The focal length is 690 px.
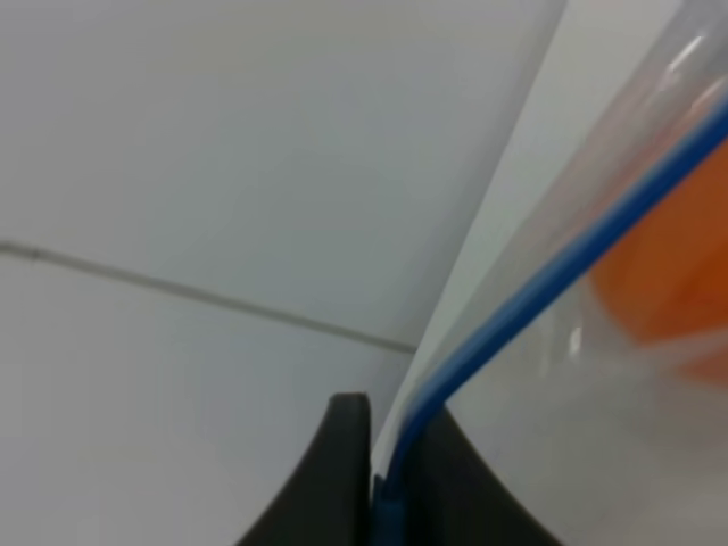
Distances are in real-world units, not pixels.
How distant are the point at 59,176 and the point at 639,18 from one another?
29.2 centimetres

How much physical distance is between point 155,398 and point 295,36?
204 mm

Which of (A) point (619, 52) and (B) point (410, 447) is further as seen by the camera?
(A) point (619, 52)

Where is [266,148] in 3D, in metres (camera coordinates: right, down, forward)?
(-0.050, -0.063, 0.338)

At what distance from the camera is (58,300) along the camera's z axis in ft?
1.131

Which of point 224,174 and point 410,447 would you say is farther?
point 224,174

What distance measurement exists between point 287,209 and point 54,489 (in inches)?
7.61

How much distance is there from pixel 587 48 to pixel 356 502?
31.6 centimetres

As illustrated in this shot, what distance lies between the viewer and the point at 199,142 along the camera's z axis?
1.082 ft

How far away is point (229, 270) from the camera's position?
14.68 inches

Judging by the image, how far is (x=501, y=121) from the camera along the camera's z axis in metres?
0.358

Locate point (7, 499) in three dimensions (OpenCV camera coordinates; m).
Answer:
(-0.188, 0.116, 0.362)

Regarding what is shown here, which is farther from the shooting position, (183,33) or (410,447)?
(183,33)

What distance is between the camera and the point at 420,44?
1.071 feet

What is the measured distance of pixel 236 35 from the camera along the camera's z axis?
11.99 inches

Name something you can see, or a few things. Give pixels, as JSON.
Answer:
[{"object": "strip", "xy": [535, 286]}]

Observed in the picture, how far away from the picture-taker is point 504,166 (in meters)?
0.363

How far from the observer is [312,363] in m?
0.410
